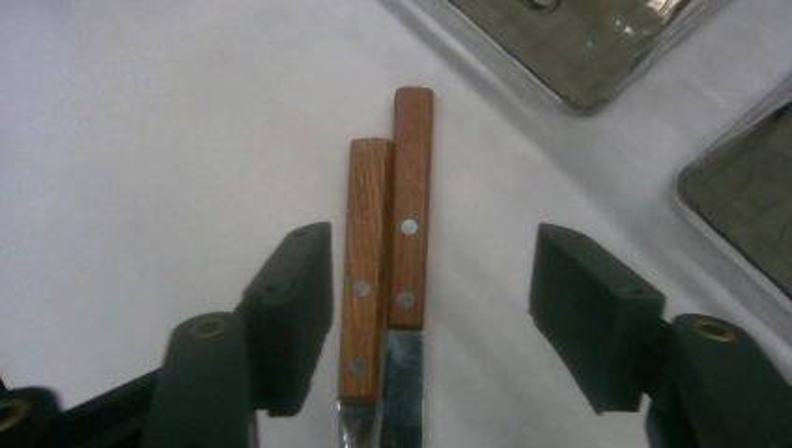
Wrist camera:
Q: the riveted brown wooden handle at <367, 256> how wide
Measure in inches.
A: 0.5
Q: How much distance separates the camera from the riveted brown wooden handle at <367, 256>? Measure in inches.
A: 5.7
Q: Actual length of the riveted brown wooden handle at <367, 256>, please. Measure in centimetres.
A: 9.6
